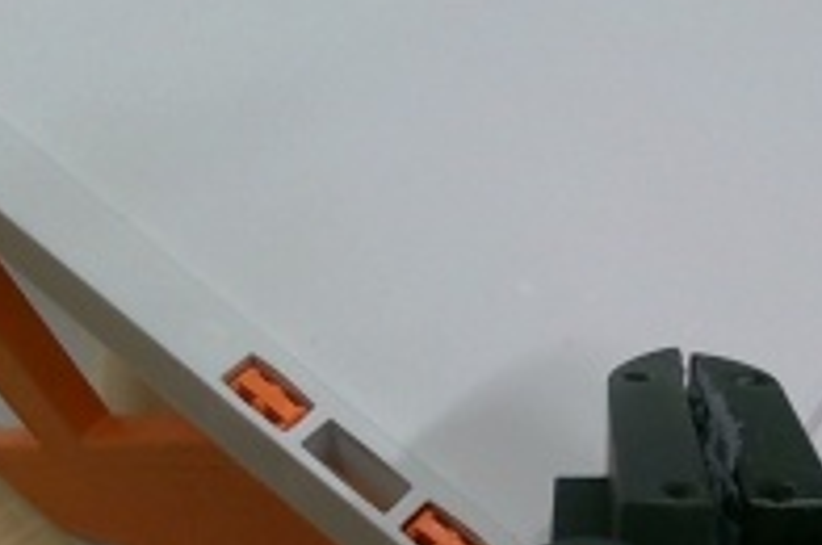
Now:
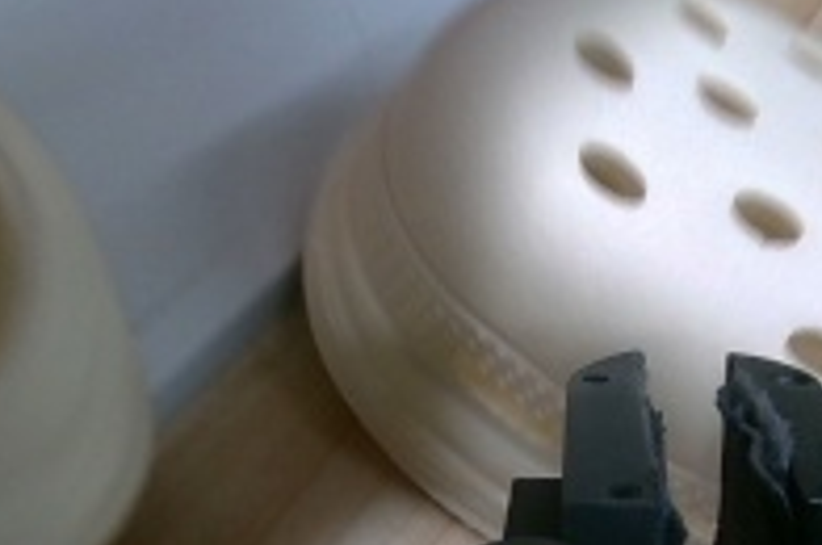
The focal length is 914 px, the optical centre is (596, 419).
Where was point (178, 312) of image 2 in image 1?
out of view
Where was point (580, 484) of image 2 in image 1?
on the gripper
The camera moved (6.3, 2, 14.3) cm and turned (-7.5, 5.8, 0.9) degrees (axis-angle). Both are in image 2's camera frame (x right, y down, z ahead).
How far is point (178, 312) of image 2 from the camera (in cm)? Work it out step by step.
In image 1: out of view, so can't triangulate
Estimated depth ~ 15.1 cm
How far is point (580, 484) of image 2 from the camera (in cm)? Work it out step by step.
In image 1: it moves with the camera, so can't triangulate
Estimated depth ~ 8.0 cm
